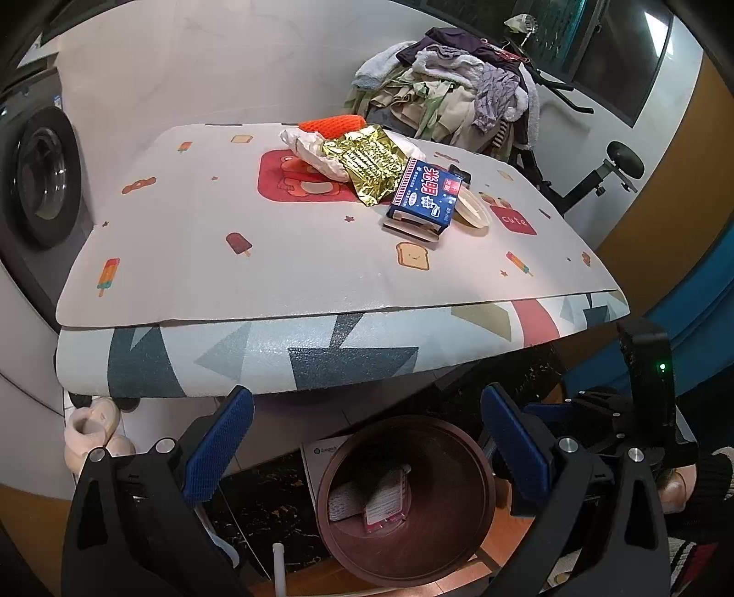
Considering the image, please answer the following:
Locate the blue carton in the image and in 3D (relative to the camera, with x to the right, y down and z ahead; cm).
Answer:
(425, 198), at (7.7, -13.6, 33.7)

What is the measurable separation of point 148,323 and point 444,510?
1.744ft

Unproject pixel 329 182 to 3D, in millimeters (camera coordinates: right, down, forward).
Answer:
(-53, -182, 392)

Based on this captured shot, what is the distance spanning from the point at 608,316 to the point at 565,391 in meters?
0.641

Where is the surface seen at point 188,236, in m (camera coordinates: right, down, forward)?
(-0.201, -0.078, 0.270)

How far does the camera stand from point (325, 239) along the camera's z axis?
315mm

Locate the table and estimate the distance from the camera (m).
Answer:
(207, 276), 0.248 m

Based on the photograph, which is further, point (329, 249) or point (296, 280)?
point (329, 249)

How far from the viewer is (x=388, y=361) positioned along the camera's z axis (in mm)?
252

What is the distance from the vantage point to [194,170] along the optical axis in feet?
1.143

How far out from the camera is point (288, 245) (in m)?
0.296

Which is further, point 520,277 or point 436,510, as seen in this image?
point 436,510

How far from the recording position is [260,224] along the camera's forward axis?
30.6 cm

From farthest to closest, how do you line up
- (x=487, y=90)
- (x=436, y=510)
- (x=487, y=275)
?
1. (x=487, y=90)
2. (x=436, y=510)
3. (x=487, y=275)

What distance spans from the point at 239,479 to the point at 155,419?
272 millimetres

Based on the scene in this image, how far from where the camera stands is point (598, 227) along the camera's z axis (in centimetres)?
107.6

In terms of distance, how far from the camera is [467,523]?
0.320 m

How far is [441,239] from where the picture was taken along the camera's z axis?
14.43 inches

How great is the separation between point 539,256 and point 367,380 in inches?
14.89
